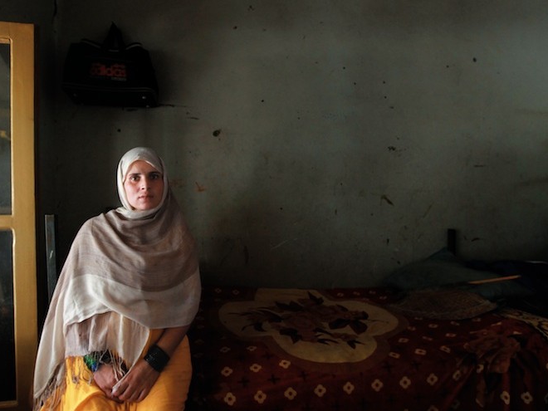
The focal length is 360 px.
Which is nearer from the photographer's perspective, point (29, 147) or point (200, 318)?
point (29, 147)

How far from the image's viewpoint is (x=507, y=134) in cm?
269

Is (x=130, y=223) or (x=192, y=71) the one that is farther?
(x=192, y=71)

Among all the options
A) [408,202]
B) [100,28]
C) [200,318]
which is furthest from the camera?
[408,202]

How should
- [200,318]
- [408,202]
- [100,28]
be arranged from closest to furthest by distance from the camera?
[200,318] < [100,28] < [408,202]

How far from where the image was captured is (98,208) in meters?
2.28

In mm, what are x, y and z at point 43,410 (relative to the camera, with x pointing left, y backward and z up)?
(855, -1300, -760)

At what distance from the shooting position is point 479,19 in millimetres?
2617

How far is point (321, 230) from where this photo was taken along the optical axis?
2.51 m

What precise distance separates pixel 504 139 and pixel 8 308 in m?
3.17

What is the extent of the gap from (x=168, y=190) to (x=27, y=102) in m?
0.73

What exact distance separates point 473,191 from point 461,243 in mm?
379

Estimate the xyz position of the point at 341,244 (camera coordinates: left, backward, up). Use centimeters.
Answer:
(-46, -254, -27)

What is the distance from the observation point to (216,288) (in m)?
2.28

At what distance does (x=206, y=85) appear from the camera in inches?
91.6

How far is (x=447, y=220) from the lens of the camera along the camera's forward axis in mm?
2649

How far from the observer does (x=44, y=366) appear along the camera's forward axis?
4.37 feet

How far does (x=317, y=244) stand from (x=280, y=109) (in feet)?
3.09

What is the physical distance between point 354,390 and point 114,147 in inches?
74.8

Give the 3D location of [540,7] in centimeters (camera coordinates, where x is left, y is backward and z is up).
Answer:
(-187, -270, 139)

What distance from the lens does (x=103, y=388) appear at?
1.22 meters

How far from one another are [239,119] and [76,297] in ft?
4.88

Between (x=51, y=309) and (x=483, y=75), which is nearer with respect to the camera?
(x=51, y=309)
